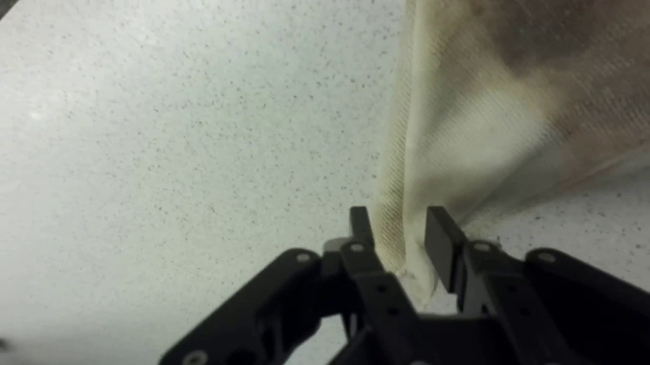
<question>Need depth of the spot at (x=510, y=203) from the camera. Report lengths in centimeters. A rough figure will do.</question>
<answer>Approx. 20 cm</answer>
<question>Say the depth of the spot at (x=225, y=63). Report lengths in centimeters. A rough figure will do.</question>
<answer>Approx. 22 cm</answer>
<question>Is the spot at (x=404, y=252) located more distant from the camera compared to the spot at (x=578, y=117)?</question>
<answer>Yes</answer>
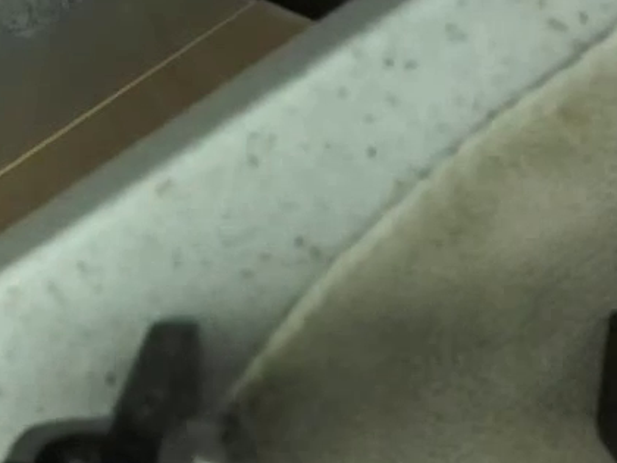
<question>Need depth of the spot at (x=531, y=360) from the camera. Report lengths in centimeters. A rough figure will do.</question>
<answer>Approx. 18 cm</answer>
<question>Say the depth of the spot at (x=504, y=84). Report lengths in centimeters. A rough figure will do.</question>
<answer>Approx. 16 cm</answer>
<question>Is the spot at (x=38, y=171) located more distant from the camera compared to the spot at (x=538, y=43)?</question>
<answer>Yes</answer>
